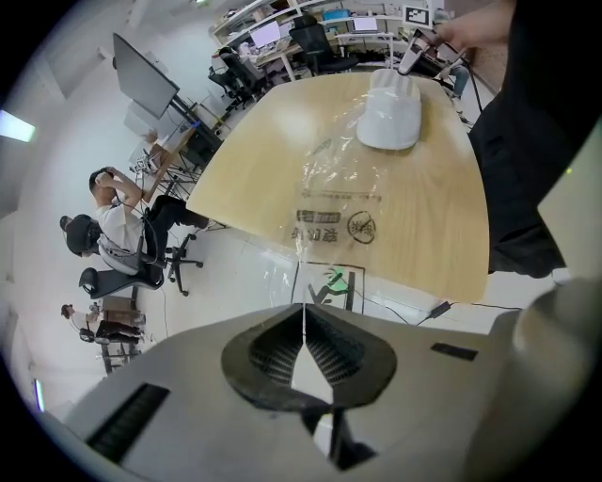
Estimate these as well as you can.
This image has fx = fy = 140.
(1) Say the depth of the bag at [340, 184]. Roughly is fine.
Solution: 19 cm
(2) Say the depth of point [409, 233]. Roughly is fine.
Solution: 14 cm
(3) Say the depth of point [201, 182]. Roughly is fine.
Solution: 33 cm
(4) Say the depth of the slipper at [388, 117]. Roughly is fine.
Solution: 18 cm
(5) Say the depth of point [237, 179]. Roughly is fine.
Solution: 27 cm
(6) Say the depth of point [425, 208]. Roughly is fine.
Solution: 14 cm
